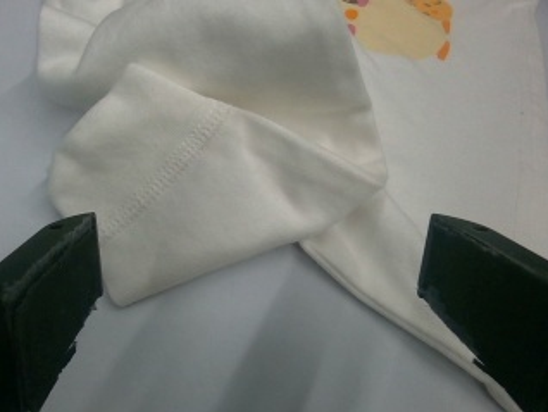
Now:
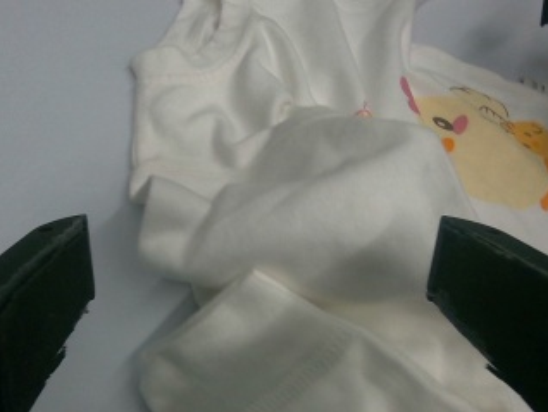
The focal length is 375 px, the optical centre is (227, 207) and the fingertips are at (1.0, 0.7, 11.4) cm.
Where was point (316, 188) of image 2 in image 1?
out of view
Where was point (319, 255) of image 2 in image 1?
[190, 33]
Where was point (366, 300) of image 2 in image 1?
[249, 91]
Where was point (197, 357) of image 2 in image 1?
[91, 145]
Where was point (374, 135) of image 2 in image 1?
out of view
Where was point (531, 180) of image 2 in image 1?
[428, 37]
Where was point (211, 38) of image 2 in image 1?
out of view
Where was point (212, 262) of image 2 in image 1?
[98, 61]
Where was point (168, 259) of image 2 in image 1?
[62, 75]
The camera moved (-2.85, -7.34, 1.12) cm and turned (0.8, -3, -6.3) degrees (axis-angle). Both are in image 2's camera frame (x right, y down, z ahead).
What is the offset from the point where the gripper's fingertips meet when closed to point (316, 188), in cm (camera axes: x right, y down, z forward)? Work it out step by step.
Match in image 1: out of view, so can't triangulate
Depth ≈ 12.9 cm
Right of the camera = (x − centre x) × depth / focal length = (316 − 227) × 12.9 / 375 = 3.1 cm
Down from the camera = (y − centre y) × depth / focal length = (188 − 207) × 12.9 / 375 = -0.7 cm
Offset = (right, down, depth) − fingertips = (3.1, -0.7, 12.9) − (1.0, 0.7, 11.4) = (2.1, -1.4, 1.5) cm
Between the fingers? no
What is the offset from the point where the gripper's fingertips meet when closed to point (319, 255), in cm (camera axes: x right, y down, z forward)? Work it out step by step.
Match in image 1: (190, 33)
Lens distortion: small
Corrected for the turn = (190, 33) rotated by (-0.8, 3, 6.3) degrees = (229, 38)
Shift in y = 38 − 255 = -217 px
Pixels from centre = 38 − 207 = -169 px
Depth = (focal length × move down − pixels from centre × move ahead) / shift = (375 × (-7.34) − (-169) × 1.12) / (-217) = (-2752.5 − (-189.28)) / (-217) = -2563.22 / (-217) = 11.8 cm
Right of the camera = (x − centre x) × depth / focal length = (319 − 227) × 11.8 / 375 = 2.9 cm
Down from the camera = (y − centre y) × depth / focal length = (255 − 207) × 11.8 / 375 = 1.5 cm
Offset = (right, down, depth) − fingertips = (2.9, 1.5, 11.8) − (1.0, 0.7, 11.4) = (1.9, 0.8, 0.4) cm
Between the fingers? yes
